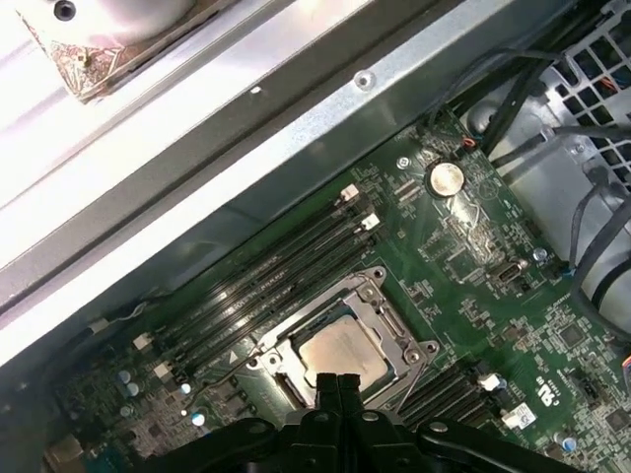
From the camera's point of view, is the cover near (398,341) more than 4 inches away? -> yep
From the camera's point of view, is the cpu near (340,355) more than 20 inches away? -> nope
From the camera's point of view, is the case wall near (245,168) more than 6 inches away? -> nope
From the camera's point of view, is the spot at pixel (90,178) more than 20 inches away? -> nope
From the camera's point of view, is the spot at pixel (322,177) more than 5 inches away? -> yep
